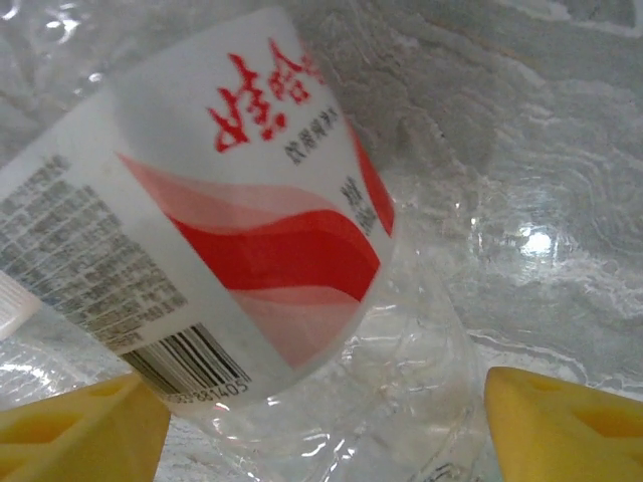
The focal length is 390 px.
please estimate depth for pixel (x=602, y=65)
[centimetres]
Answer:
8.9cm
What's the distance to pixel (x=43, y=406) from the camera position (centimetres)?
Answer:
7.3cm
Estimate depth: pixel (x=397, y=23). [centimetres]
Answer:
9.0cm
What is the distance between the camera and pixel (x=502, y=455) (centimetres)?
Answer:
8.6cm
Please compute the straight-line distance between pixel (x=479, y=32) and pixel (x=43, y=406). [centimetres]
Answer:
11.9cm
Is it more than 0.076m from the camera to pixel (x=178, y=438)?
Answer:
yes
